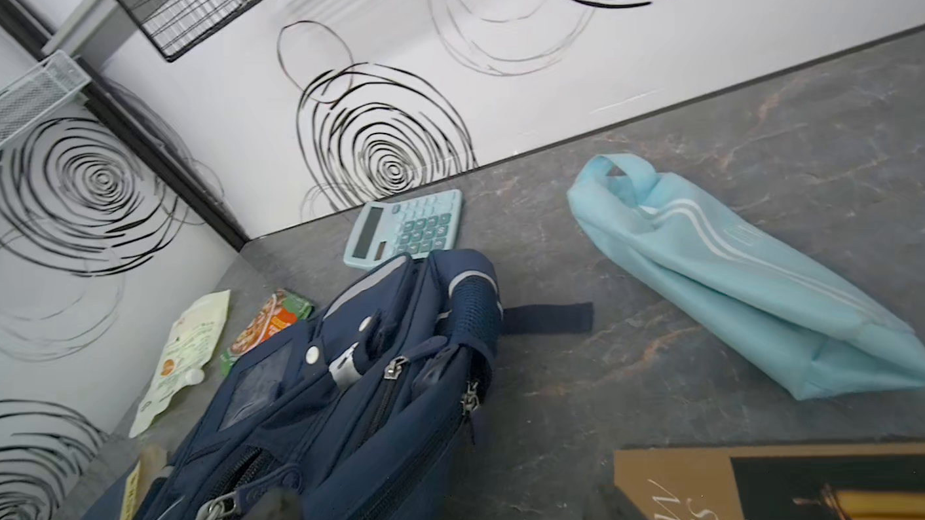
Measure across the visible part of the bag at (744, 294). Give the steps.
Physical span ≈ 7.4 cm
Opposite edges: (716, 335), (782, 243)
Span in pixels = √((782 - 716)² + (335 - 243)²) = 113 px
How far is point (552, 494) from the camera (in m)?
0.296
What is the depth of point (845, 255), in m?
0.299
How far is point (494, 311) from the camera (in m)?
0.315
